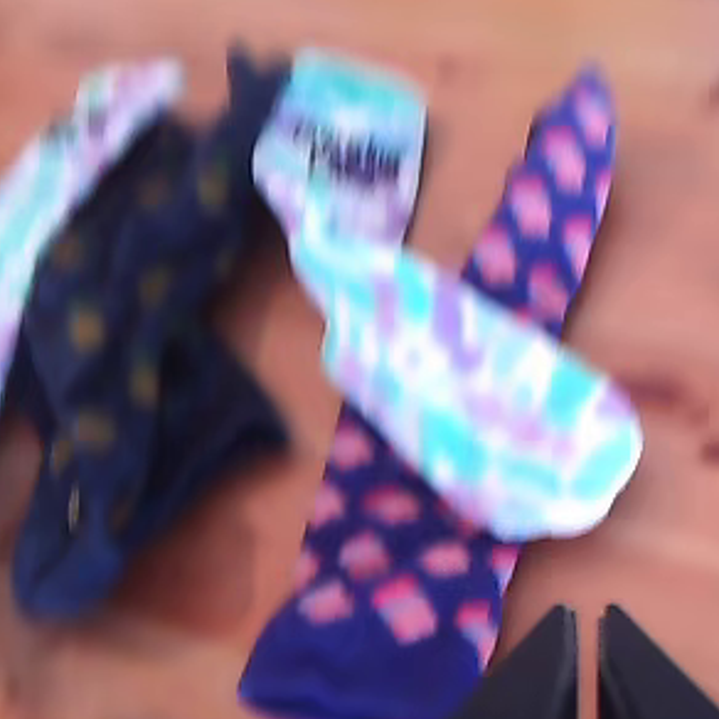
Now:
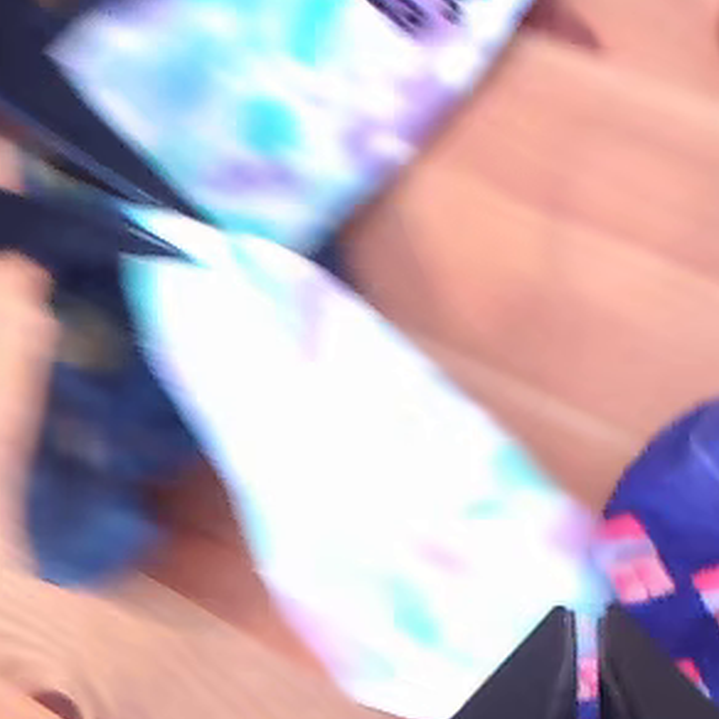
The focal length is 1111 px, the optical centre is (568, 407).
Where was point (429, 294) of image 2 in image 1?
[287, 396]
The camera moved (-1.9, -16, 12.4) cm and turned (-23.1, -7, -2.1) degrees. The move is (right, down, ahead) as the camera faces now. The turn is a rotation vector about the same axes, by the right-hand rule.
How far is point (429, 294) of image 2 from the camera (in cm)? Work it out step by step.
Match in image 1: (287, 396)
Lens distortion: small
Corrected for the turn = (287, 396) rotated by (23.1, 7, 2.1) degrees = (420, -83)
Shift in y = -83 - 294 = -377 px
Pixels from centre = -83 - 407 = -490 px
Depth = (focal length * move down - pixels from centre * move ahead) / shift = (1111 * (-16) - (-490) * 12.4) / (-377) = (-17776 - (-6076)) / (-377) = -11700 / (-377) = 31.0 cm
